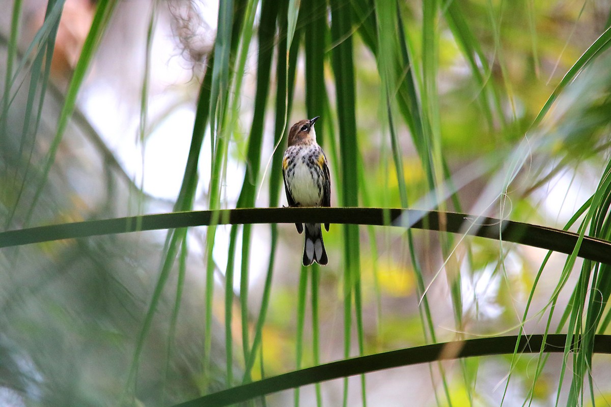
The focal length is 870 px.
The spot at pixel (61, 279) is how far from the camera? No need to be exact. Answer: ~54 centimetres.
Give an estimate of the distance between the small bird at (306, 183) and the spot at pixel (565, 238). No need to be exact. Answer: ~38 centimetres.
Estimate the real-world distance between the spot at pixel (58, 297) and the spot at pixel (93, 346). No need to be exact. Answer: ~4 centimetres.
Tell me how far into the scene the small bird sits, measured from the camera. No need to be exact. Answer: ~76 centimetres.
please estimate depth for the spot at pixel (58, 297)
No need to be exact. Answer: ~53 centimetres.
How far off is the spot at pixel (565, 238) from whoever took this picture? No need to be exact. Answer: ~40 centimetres.
